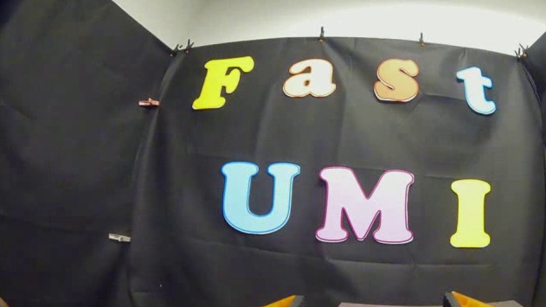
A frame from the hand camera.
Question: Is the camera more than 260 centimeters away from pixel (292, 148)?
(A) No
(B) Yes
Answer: (A)

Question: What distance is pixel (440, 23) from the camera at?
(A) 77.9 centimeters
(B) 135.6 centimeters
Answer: (B)

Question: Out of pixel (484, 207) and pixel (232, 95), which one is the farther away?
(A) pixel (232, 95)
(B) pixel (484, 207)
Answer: (A)

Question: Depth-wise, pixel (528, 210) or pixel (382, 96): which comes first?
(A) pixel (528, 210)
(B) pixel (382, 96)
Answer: (A)

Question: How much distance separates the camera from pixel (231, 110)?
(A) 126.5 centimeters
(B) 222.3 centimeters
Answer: (A)

